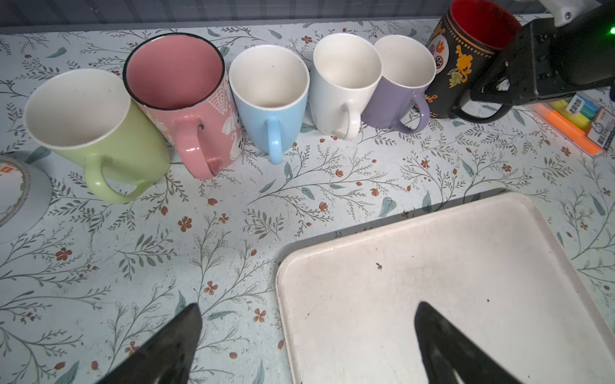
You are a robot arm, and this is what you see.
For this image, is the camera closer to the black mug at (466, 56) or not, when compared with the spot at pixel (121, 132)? nope
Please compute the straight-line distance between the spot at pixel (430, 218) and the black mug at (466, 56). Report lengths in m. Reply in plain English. The straight-line distance between the spot at pixel (430, 218) and the black mug at (466, 56) is 0.195 m.
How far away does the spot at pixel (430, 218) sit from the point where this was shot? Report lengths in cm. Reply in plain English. In this image, the depth of the spot at pixel (430, 218) is roughly 29.4 cm.
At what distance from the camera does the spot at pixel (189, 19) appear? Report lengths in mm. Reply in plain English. The camera is separated from the spot at pixel (189, 19) by 405 mm.
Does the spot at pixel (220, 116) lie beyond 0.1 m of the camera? yep
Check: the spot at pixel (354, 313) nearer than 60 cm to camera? yep
